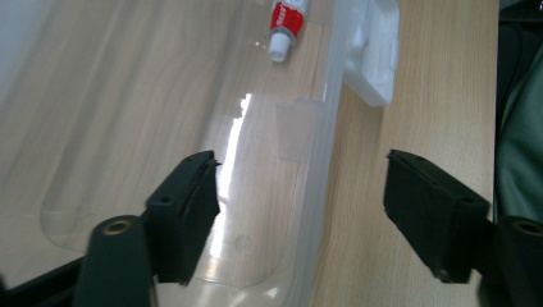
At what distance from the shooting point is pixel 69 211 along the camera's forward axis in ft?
0.658

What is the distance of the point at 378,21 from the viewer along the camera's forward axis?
164 mm

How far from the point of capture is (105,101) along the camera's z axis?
0.222m

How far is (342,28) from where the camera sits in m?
0.125

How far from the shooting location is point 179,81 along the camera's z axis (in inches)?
8.85

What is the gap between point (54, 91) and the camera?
8.86 inches

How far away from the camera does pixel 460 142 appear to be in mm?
207

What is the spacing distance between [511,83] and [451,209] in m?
0.311

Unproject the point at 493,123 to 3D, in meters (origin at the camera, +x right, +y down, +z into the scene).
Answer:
(0.168, -0.023, 0.209)

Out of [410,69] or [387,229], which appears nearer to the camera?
[387,229]

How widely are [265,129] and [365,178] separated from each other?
0.270 ft

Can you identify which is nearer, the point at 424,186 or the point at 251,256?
the point at 424,186

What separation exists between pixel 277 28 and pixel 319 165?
0.110 m

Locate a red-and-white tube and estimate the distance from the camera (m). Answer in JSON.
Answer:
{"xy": [286, 24], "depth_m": 0.215}

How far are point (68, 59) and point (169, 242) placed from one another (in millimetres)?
241

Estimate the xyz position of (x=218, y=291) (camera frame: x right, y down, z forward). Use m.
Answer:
(-0.036, 0.092, 0.186)

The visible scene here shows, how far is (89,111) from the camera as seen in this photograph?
0.220 metres
